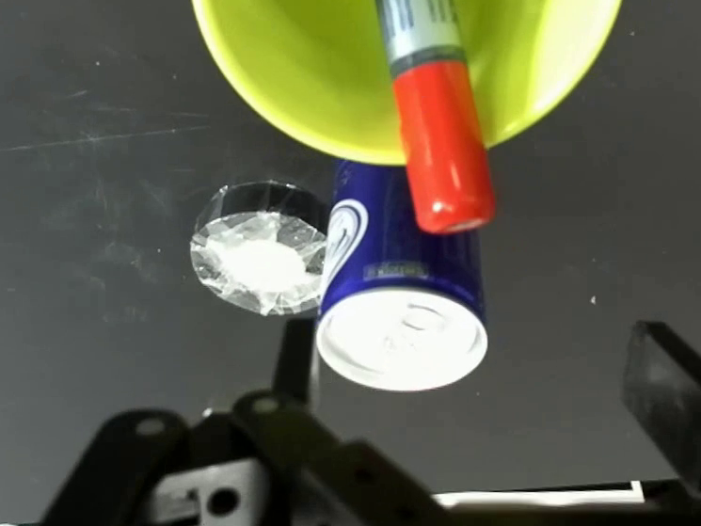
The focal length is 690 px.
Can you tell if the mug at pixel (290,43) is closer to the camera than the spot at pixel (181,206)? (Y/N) Y.
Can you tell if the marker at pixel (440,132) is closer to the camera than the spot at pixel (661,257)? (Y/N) Y.
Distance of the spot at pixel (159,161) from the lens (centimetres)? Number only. 30.0
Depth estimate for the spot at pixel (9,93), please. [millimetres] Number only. 279
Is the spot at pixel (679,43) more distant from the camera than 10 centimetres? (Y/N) Y.
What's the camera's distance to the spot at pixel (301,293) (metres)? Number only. 0.330
